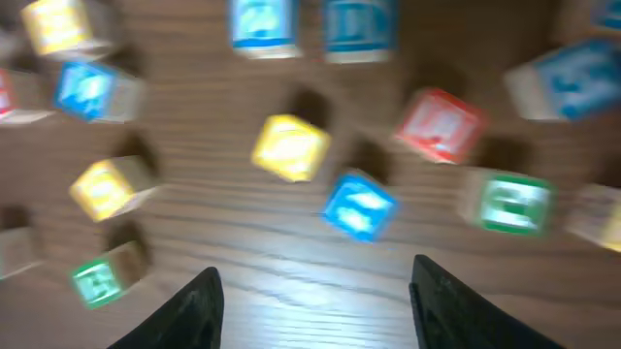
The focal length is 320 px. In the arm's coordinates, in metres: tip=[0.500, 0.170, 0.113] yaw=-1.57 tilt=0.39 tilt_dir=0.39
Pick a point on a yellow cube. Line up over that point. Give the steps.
Yellow cube: at (289, 148)
Spot straight below the gripper: (331, 223)
Gap right in the picture ~ -0.023 m
Gap up in the picture ~ 0.042 m
Picture right, in the arm's axes = (cos(yaw), sin(yaw)) = (cos(-1.57), sin(-1.57)) = (0.001, -1.000)
Picture up, in the arm's axes = (-sin(yaw), cos(yaw)) = (1.000, 0.001)
Move = gap right * picture right + gap up * picture up = -0.023 * (0.001, -1.000) + 0.042 * (1.000, 0.001) = (0.042, 0.023) m
New position = tip + move = (0.500, 0.170) + (0.042, 0.023) = (0.542, 0.193) m
Distance to move = sqrt(0.042**2 + 0.023**2) = 0.048 m
Lined up before moving (within 0.02 m)? 0.048 >= 0.02, so no
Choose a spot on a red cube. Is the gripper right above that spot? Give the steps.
Red cube: at (439, 127)
Spot straight below the gripper: (331, 223)
Gap right in the picture ~ 0.056 m
Gap up in the picture ~ 0.054 m
Picture right, in the arm's axes = (cos(yaw), sin(yaw)) = (cos(-1.57), sin(-1.57)) = (0.001, -1.000)
Picture up, in the arm's axes = (-sin(yaw), cos(yaw)) = (1.000, 0.001)
Move = gap right * picture right + gap up * picture up = 0.056 * (0.001, -1.000) + 0.054 * (1.000, 0.001) = (0.054, -0.056) m
New position = tip + move = (0.500, 0.170) + (0.054, -0.056) = (0.554, 0.114) m
Distance to move = sqrt(0.054**2 + (-0.056)**2) = 0.078 m
Lined up (within 0.02 m)? 0.078 >= 0.02, so no
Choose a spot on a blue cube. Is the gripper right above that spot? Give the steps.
Blue cube: at (359, 206)
Spot straight below the gripper: (331, 223)
Gap right in the picture ~ 0.016 m
Gap up in the picture ~ 0.011 m
Picture right, in the arm's axes = (cos(yaw), sin(yaw)) = (cos(-1.57), sin(-1.57)) = (0.001, -1.000)
Picture up, in the arm's axes = (-sin(yaw), cos(yaw)) = (1.000, 0.001)
Move = gap right * picture right + gap up * picture up = 0.016 * (0.001, -1.000) + 0.011 * (1.000, 0.001) = (0.011, -0.016) m
New position = tip + move = (0.500, 0.170) + (0.011, -0.016) = (0.511, 0.154) m
Distance to move = sqrt(0.011**2 + (-0.016)**2) = 0.019 m
Lined up (within 0.02 m)? 0.019 < 0.02, so yes
